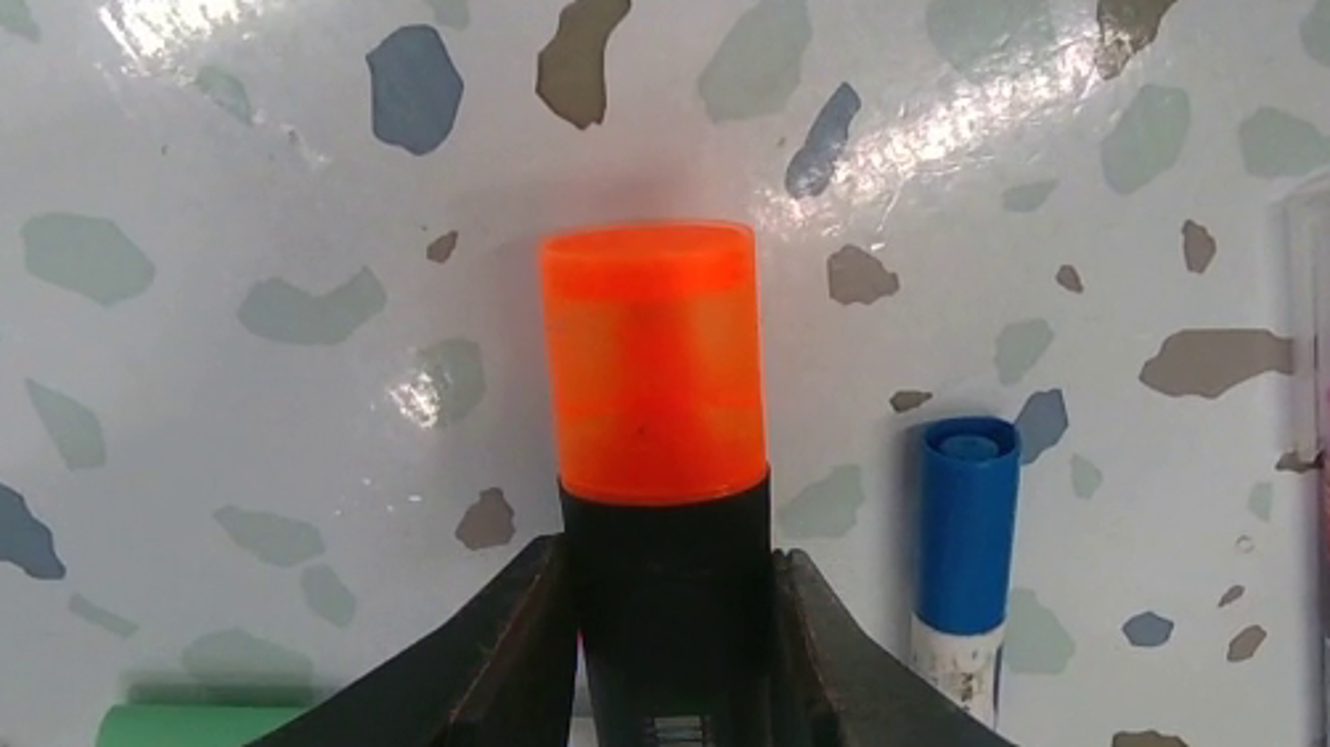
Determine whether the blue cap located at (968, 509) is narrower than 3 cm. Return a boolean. True
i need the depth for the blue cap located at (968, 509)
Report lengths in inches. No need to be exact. About 6 in
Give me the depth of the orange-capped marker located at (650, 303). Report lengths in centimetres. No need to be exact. About 12 cm
